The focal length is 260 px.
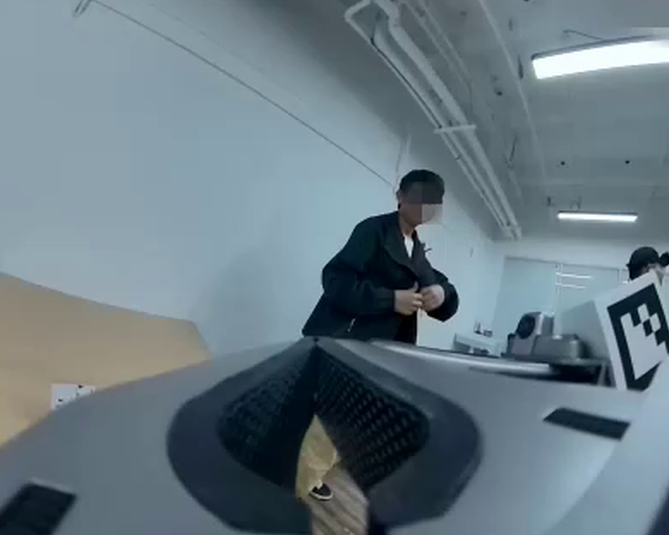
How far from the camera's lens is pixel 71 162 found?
73.9 cm

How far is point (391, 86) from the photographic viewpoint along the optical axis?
6.723 ft

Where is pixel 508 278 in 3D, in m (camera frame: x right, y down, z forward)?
(3.404, 0.335, 4.716)

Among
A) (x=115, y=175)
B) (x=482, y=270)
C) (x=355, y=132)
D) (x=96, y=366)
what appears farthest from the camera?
(x=482, y=270)

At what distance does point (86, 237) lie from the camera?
87.7 centimetres

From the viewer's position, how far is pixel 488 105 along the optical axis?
2.656 metres

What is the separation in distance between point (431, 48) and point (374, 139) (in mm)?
1170

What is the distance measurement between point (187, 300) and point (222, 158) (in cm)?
80.2

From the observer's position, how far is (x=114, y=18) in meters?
0.606

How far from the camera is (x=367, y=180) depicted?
2.061 m

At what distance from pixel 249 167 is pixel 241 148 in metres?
0.120

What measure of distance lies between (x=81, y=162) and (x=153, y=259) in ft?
1.905

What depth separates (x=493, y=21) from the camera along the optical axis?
1.028 meters

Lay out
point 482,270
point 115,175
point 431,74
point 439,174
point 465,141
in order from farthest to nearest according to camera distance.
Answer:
point 482,270 > point 439,174 > point 465,141 > point 431,74 > point 115,175

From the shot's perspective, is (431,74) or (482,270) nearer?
(431,74)

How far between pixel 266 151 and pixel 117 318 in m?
1.187

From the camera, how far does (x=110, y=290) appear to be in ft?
3.300

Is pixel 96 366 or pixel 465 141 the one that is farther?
pixel 465 141

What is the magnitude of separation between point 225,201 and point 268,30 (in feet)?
3.814

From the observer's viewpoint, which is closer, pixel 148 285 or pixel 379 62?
pixel 148 285

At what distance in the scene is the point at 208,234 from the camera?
128.7 centimetres

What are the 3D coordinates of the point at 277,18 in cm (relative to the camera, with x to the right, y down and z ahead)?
(-35.4, -161.9, 117.3)

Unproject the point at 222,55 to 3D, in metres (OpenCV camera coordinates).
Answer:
(-0.619, -1.157, 1.043)
